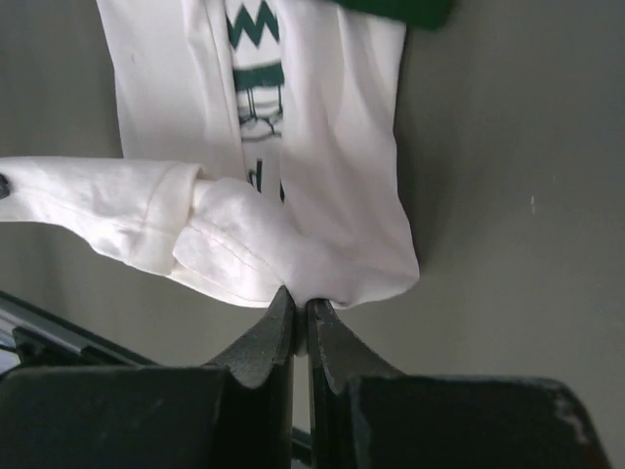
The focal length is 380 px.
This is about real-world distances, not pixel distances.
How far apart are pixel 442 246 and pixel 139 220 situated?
6.95 inches

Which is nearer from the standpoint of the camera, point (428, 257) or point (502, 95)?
point (502, 95)

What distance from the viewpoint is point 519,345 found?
9.37 inches

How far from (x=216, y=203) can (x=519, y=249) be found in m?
0.170

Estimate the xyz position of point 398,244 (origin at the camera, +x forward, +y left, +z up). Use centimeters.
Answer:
(23.4, -5.1, -0.5)

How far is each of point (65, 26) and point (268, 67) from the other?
209 millimetres

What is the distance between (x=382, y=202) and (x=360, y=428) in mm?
211

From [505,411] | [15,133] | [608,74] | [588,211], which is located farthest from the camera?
[15,133]

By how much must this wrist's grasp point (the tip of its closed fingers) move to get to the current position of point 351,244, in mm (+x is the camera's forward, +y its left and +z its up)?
(92, -26, 15)

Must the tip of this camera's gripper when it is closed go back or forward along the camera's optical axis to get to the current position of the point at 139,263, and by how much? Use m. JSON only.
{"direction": "forward", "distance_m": 0.051}

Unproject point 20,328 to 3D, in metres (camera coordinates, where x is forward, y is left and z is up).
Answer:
(0.533, 0.420, -0.131)

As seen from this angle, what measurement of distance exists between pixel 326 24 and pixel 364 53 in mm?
27

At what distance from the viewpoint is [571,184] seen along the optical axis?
196 millimetres

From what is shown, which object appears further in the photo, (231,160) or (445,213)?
(231,160)

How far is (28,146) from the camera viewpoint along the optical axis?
15.78 inches

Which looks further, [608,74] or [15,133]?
[15,133]

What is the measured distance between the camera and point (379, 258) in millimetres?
237

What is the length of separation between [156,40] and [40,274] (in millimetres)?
366

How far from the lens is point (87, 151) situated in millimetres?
361

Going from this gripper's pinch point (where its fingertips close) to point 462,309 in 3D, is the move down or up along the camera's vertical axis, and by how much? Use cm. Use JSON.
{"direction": "down", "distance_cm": 2.7}

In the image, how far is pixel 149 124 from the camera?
0.983 feet

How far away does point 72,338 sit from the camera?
0.486m

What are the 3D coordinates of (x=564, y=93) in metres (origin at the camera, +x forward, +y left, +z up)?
(0.185, -0.123, 0.071)

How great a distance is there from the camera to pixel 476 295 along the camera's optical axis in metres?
0.240

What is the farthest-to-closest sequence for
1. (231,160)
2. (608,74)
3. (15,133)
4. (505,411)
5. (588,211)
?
(15,133) > (231,160) > (588,211) > (608,74) > (505,411)

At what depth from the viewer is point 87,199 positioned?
0.205m

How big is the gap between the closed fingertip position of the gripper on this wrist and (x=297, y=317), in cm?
4.3
